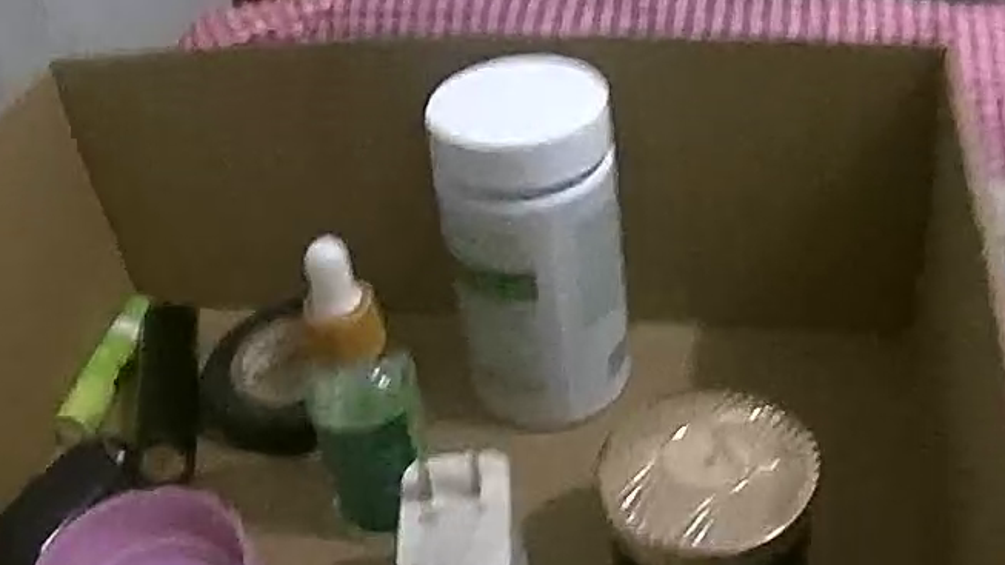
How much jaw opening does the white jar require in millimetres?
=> 50 mm
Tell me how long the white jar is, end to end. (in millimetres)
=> 118 mm
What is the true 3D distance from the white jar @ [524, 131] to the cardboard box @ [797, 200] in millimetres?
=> 104 mm
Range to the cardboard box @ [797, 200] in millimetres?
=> 372 mm
